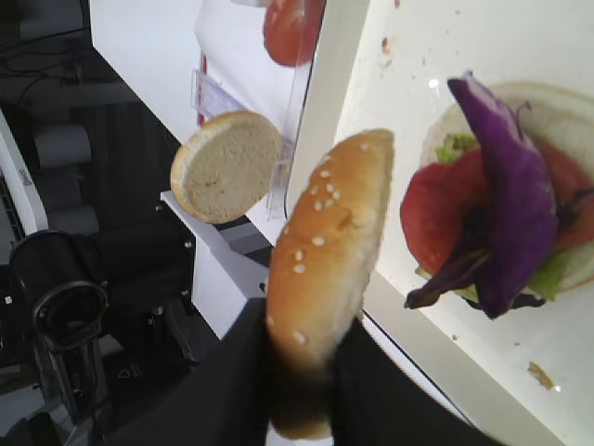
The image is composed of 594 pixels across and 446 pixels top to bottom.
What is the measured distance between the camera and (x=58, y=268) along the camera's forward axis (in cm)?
41.4

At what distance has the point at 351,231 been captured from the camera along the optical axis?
90 mm

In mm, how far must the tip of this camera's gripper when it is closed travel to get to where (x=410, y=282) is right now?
166

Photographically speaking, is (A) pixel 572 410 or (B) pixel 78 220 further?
(B) pixel 78 220

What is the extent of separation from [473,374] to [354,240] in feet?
0.627

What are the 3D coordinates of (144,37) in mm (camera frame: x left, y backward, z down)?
(178, -522, -196)

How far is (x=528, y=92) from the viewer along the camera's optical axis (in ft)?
0.591

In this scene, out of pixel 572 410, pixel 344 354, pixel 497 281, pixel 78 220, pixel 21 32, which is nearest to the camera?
pixel 344 354

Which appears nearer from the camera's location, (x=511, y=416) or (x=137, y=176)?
(x=511, y=416)

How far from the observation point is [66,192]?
328.4 cm

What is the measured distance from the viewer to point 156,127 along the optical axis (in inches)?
100.81

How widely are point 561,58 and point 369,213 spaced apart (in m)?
0.139

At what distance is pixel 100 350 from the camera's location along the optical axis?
529mm

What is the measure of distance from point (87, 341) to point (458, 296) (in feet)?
1.238

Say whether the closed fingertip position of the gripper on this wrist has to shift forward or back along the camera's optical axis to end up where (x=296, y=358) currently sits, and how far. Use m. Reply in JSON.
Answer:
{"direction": "back", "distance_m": 0.031}

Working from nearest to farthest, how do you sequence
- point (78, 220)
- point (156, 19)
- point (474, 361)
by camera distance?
point (474, 361)
point (156, 19)
point (78, 220)

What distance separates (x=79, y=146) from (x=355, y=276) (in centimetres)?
367.3

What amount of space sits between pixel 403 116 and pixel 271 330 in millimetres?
182

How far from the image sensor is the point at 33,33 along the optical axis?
267.0cm

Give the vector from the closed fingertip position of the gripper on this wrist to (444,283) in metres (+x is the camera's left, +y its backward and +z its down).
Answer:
(-0.057, -0.059, -0.004)

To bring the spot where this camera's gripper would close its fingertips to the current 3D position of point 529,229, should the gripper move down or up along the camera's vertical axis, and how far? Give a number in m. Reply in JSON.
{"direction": "up", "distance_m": 0.026}

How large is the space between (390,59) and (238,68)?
15.9 centimetres

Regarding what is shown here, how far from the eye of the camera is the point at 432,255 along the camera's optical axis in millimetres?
215

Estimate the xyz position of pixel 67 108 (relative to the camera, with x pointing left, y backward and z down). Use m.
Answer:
(0.810, -1.593, -0.351)

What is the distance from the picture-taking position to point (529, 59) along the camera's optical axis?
0.190 m

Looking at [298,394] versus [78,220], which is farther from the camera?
[78,220]

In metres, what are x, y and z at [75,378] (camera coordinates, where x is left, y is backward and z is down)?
(0.244, -0.497, 0.184)
